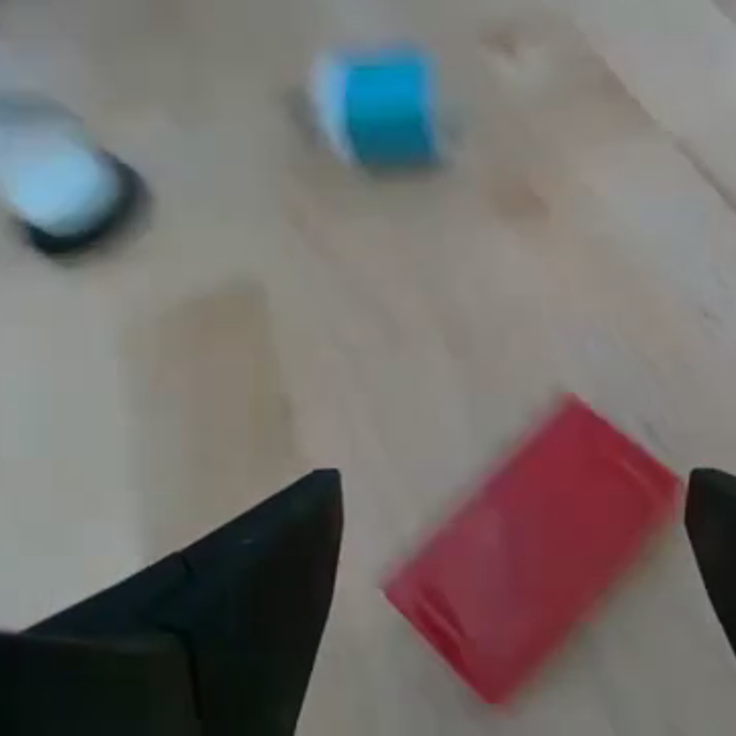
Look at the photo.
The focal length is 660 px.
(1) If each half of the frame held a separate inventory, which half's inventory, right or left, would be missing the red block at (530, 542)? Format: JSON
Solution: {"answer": "left"}
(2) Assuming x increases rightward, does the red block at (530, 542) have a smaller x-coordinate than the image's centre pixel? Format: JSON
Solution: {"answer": "no"}
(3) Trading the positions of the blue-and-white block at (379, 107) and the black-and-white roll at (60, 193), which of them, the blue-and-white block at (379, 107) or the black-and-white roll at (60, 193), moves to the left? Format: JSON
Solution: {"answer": "the blue-and-white block"}
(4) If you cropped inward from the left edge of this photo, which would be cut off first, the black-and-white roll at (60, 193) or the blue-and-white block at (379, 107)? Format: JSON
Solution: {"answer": "the black-and-white roll"}
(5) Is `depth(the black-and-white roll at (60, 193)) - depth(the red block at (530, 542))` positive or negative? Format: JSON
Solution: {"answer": "positive"}
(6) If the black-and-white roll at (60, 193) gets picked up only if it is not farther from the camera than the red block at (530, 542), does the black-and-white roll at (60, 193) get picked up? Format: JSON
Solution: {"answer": "no"}
